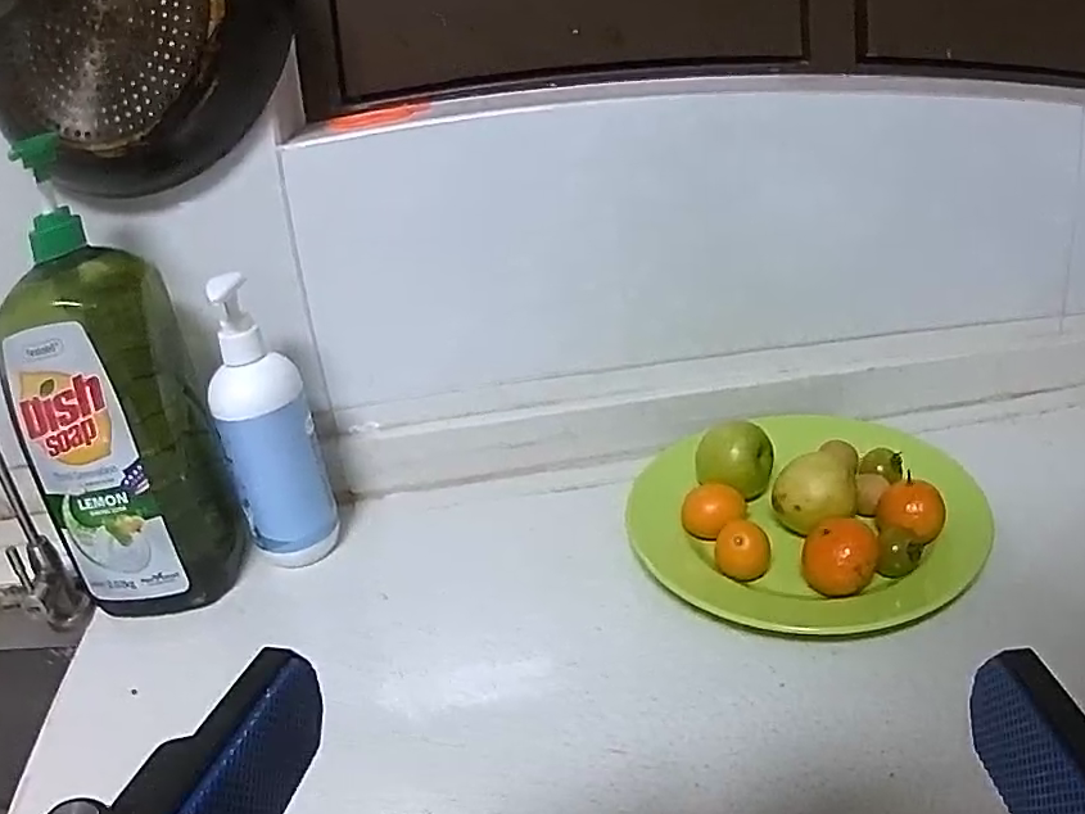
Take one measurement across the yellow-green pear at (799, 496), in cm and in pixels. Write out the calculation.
True span: about 5.1 cm
Edge pixels: (771, 509), (851, 474)
Span in the image = sqrt((851 - 771)^2 + (509 - 474)^2) = 87 px
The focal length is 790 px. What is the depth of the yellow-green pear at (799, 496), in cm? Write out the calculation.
Depth = focal length * true span / span in the image = 790 * 5.1 / 87 = 46.3 cm
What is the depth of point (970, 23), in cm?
54.5
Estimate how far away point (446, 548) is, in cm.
48.4
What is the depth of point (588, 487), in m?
0.54
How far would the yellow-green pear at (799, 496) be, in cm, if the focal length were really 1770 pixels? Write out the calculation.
Depth = focal length * true span / span in the image = 1770 * 5.1 / 87 = 103.8 cm
